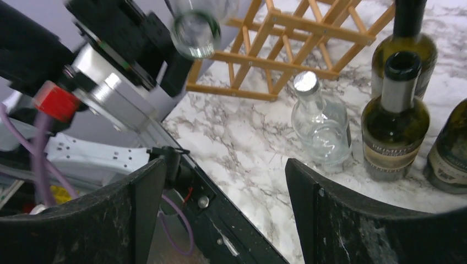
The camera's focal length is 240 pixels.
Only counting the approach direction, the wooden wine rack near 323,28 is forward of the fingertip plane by 35 centimeters.
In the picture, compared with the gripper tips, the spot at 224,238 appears lower.
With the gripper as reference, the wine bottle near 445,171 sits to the right.
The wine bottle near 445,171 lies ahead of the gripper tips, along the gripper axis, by 9 centimeters.
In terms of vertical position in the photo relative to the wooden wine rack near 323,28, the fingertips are further down.
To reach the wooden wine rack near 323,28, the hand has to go right.
